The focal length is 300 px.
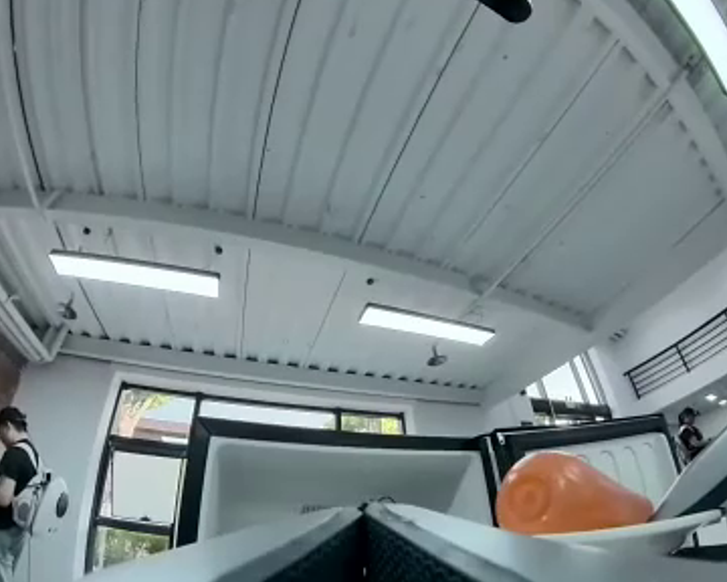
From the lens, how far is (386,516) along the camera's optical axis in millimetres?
84

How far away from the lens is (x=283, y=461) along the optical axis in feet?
1.044

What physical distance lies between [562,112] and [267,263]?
7.031 ft

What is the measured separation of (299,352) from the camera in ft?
10.375

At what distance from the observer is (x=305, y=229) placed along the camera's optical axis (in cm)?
204.4

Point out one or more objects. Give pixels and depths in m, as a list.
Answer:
- carrot (576, 498): 0.073 m

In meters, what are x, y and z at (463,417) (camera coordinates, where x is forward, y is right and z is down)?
(3.989, 1.458, 1.767)

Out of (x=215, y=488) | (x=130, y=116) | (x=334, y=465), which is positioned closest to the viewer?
(x=215, y=488)

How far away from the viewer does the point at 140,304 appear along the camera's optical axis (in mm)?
2410

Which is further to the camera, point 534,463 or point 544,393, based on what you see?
point 544,393

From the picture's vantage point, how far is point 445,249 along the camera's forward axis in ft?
7.434

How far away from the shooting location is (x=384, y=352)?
10.798ft

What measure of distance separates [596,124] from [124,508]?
197.25 inches

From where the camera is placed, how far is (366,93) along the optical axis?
58.87 inches

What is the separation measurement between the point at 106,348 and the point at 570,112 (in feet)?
14.490

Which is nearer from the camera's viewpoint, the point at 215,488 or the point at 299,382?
the point at 215,488

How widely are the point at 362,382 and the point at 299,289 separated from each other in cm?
166.7

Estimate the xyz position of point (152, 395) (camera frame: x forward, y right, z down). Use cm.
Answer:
(284.5, -237.0, 106.2)
